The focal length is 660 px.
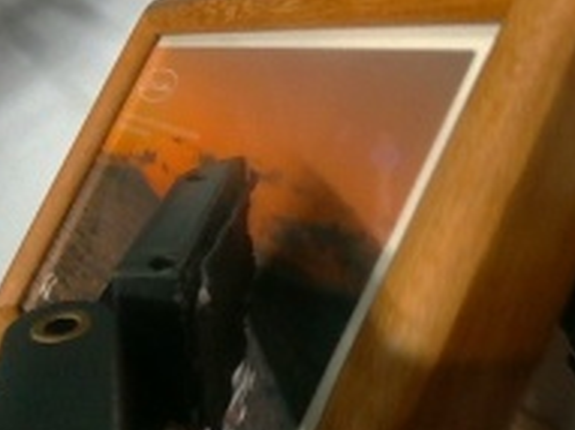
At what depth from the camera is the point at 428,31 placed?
0.090 metres

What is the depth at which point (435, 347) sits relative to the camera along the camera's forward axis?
0.072m

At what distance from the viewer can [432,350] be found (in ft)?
0.237

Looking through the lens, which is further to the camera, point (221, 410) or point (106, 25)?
point (106, 25)

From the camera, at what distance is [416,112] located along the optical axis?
8.6 centimetres

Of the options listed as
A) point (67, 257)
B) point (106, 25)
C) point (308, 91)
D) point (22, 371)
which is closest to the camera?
point (22, 371)

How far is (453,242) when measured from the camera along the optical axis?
73mm

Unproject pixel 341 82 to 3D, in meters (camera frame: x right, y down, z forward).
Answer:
(0.009, -0.021, 0.102)

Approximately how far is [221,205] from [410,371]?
0.112 feet

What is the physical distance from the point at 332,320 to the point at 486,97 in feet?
0.112

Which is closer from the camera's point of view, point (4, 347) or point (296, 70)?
point (4, 347)

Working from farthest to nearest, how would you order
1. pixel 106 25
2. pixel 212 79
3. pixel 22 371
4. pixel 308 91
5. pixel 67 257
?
pixel 106 25, pixel 67 257, pixel 212 79, pixel 308 91, pixel 22 371

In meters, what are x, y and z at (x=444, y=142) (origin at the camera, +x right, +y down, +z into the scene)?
(0.020, -0.009, 0.081)

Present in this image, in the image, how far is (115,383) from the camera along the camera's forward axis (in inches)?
2.46

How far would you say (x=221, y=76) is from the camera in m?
0.157

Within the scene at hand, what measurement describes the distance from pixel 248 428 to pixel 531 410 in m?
0.062

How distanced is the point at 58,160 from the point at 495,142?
21.7cm

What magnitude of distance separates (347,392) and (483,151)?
32 millimetres

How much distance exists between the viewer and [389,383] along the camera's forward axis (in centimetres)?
7.4

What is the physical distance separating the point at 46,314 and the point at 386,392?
0.126 feet

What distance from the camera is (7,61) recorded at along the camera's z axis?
1.051 feet

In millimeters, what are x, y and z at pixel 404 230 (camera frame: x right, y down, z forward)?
(15, 2, 81)

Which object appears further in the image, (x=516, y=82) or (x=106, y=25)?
(x=106, y=25)
